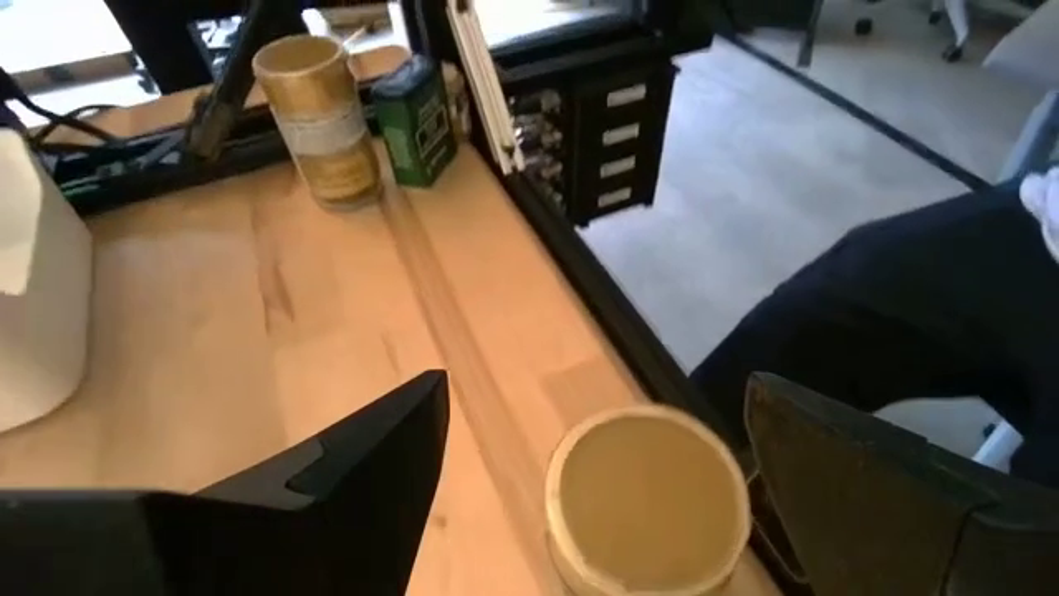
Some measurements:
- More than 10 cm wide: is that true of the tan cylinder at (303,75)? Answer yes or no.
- no
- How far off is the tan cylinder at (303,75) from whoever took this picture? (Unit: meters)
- Looks like 0.339 m.
